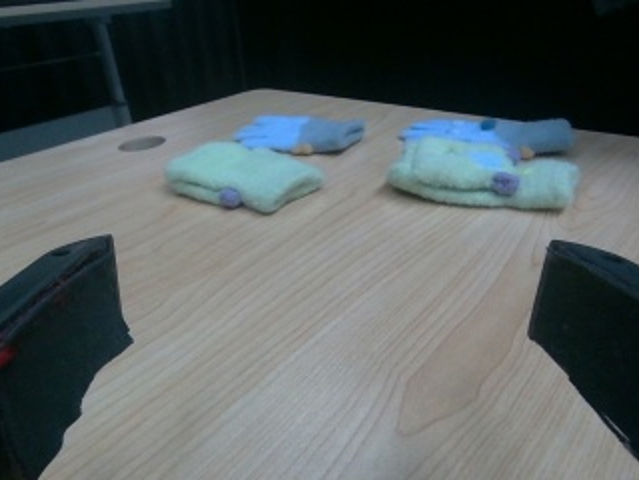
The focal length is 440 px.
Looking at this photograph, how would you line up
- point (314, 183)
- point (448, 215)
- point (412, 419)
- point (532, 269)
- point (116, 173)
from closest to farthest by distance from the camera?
point (412, 419), point (532, 269), point (448, 215), point (314, 183), point (116, 173)

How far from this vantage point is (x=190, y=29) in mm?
1862

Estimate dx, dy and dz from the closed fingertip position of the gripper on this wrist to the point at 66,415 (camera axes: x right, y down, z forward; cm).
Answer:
(-4.4, 2.3, -4.2)

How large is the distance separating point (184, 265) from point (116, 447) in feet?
0.377

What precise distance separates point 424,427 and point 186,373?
0.308 ft

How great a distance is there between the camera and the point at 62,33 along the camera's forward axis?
1434mm

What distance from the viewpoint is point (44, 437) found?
0.065 metres

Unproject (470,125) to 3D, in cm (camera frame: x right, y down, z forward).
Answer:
(13.5, -10.4, 40.3)

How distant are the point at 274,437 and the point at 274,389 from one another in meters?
0.021

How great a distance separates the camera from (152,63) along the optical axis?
1813 millimetres

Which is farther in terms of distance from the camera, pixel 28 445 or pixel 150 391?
pixel 150 391

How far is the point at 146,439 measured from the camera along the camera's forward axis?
5.84 inches

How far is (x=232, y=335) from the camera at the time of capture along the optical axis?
194mm

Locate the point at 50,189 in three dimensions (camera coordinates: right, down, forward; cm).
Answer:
(-23.1, -4.4, 35.5)

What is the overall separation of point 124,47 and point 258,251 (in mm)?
1817

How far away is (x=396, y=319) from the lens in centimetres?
20.0

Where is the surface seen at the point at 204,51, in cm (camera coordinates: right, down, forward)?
(-52.5, -86.0, 193.5)

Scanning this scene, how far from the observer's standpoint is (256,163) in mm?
324

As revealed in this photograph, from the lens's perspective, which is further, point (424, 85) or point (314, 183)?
point (424, 85)

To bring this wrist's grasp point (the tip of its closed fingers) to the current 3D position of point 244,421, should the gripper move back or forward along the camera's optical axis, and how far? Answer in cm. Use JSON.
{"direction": "forward", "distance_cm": 4.1}

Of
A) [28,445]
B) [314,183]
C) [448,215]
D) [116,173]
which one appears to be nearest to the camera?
[28,445]

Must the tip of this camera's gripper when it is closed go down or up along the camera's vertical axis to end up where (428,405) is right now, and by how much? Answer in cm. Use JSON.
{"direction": "down", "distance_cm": 5.2}

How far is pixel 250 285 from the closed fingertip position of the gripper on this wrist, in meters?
0.118

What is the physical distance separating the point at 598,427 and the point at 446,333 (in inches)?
2.36

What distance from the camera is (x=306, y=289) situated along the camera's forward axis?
0.726ft

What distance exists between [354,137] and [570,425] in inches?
11.73

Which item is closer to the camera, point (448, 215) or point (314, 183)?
point (448, 215)
